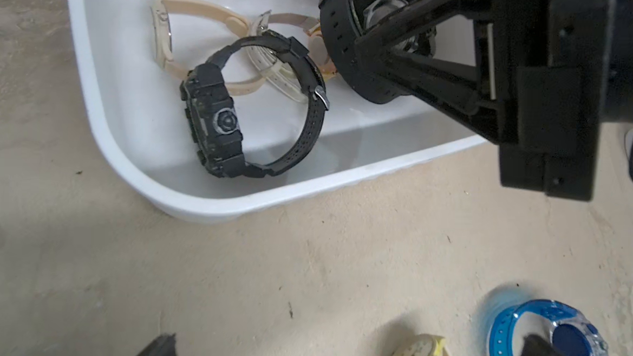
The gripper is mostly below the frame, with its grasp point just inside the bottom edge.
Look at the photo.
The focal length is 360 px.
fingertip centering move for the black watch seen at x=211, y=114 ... Left 2.6 inches, up 0.8 inches
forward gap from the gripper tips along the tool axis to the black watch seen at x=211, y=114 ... 3.9 inches
